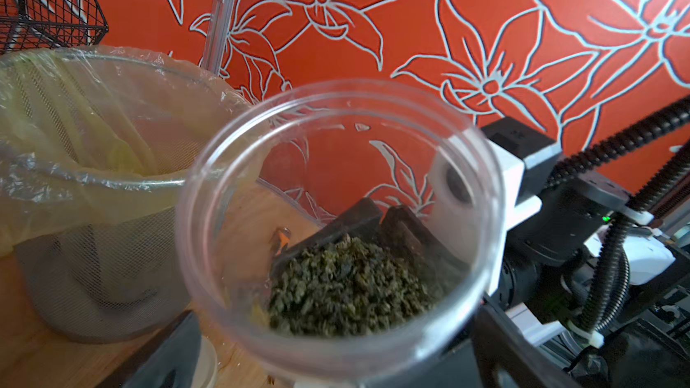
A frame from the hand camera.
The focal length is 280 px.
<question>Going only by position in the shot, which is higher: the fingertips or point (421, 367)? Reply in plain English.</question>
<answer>The fingertips are higher in the shot.</answer>
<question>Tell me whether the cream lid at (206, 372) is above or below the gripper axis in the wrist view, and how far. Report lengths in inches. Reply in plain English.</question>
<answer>To bring the jaws onto the cream lid at (206, 372) vertically in the wrist view, the gripper should travel 9.9 inches down.</answer>
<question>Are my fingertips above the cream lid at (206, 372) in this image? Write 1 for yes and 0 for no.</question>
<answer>1.</answer>
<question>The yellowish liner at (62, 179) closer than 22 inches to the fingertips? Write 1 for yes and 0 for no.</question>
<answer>1</answer>
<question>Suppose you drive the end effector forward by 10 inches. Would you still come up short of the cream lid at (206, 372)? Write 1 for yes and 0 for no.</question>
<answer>0</answer>
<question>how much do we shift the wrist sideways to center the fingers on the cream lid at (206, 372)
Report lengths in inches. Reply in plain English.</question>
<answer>The left/right gap between the gripper fingers and the cream lid at (206, 372) measures 5.7 inches to the left.</answer>
